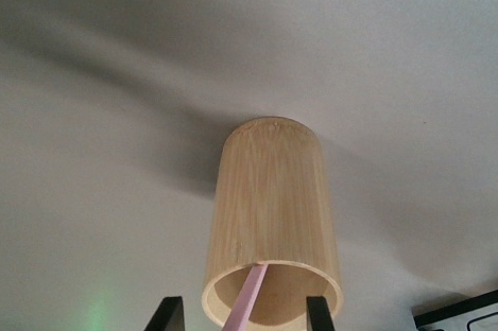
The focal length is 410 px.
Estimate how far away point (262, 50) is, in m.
0.26
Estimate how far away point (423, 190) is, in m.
0.34
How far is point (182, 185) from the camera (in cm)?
34.2
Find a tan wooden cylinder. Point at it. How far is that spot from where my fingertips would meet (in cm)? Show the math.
Where the fingertips would meet: pixel (245, 314), depth ≈ 16.4 cm
Tan wooden cylinder: pixel (273, 221), depth ≈ 22.9 cm
Ahead = object depth - fingertip depth = 22.9 - 16.4 = 6.5 cm
Right of the fingertips ≈ 1.1 cm
Down from the fingertips ≈ -2.9 cm
Total distance = √(ahead² + right² + down²) = √(6.5² + 1.1² + (-2.9)²) = 7.2 cm
